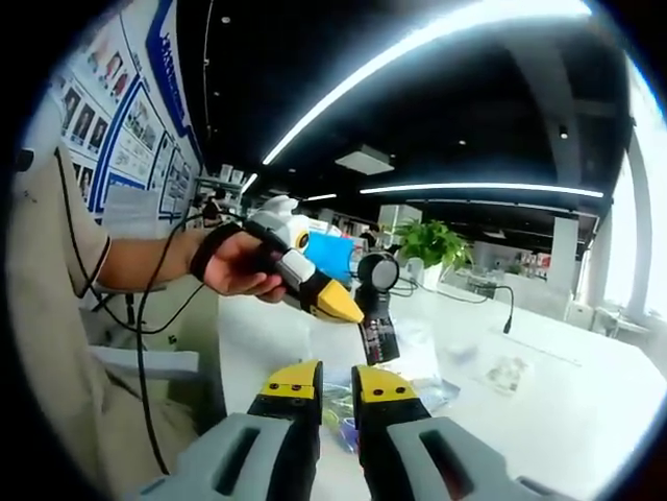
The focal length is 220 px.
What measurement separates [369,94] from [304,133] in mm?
1724

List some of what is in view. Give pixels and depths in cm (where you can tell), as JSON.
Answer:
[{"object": "white table", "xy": [584, 386]}, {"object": "packet", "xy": [508, 373], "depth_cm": 24.2}]

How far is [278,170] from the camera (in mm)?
5431

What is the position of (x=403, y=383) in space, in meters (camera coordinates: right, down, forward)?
(0.025, 0.056, 0.084)

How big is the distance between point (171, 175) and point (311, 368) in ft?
12.89

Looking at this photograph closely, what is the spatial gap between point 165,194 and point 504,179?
5704mm

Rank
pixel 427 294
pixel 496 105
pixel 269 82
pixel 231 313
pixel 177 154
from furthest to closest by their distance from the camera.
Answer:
pixel 177 154 > pixel 269 82 > pixel 496 105 > pixel 427 294 > pixel 231 313

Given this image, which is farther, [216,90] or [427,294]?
[216,90]

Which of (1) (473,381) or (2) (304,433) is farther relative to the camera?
(1) (473,381)

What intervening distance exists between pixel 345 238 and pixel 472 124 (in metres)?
2.72

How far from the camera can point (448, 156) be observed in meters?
3.18

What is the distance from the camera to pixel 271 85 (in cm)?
223.2

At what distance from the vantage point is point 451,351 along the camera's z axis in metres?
0.33

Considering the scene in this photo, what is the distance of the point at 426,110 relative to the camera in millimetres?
2251

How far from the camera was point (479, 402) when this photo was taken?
0.18 metres

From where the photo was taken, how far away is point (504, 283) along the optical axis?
1.00 m

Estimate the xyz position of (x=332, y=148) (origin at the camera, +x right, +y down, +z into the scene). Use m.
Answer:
(-0.278, -2.176, 4.049)

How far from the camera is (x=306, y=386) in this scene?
0.08 metres
